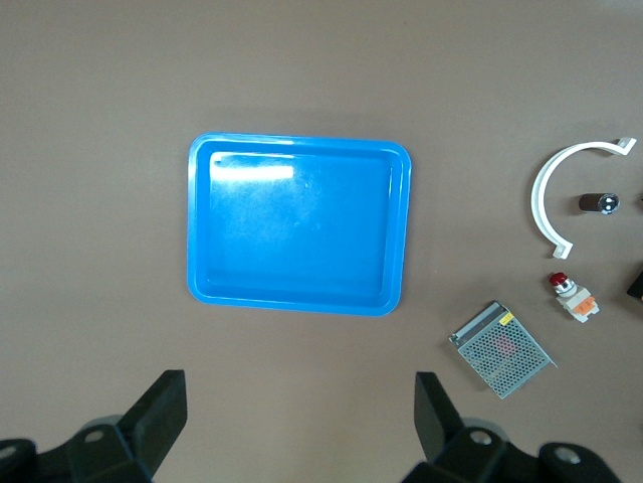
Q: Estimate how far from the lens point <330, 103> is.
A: Depth: 59.0 cm.
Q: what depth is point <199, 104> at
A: Looks like 59.7 cm.
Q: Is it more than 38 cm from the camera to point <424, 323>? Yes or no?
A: Yes
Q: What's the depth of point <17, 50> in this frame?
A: 59.7 cm or so.
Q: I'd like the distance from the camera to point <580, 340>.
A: 62.4 cm, roughly.
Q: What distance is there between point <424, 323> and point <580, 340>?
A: Best guess: 25.3 cm.
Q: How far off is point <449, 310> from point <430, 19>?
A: approx 44.2 cm
